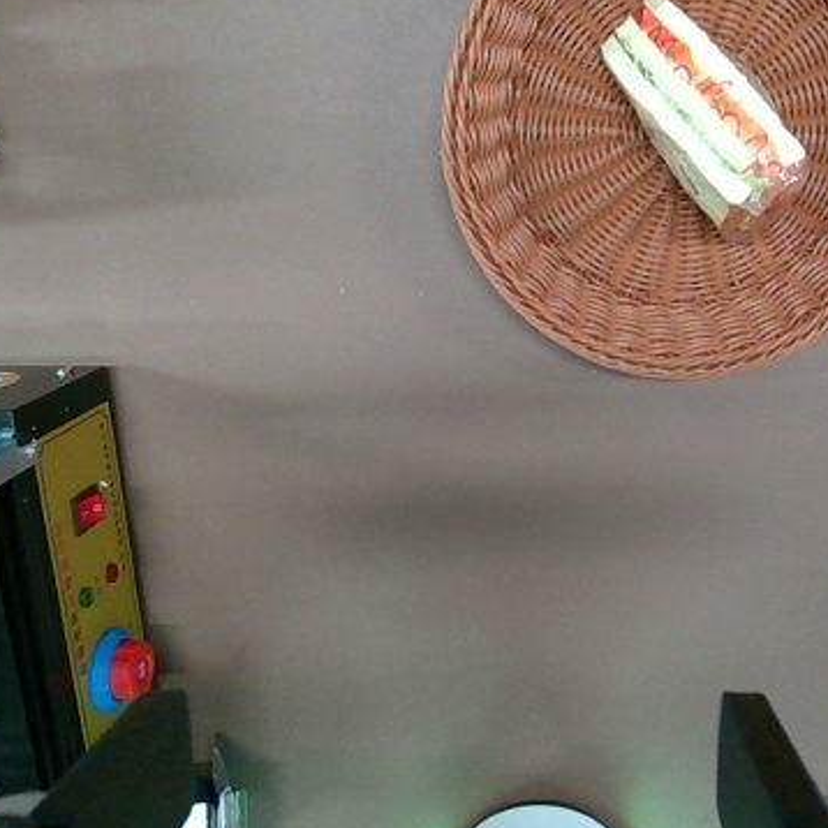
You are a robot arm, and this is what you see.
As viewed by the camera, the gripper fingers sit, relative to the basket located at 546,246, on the left.
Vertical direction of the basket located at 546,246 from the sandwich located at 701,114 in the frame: down
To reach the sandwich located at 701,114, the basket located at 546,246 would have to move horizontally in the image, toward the right.
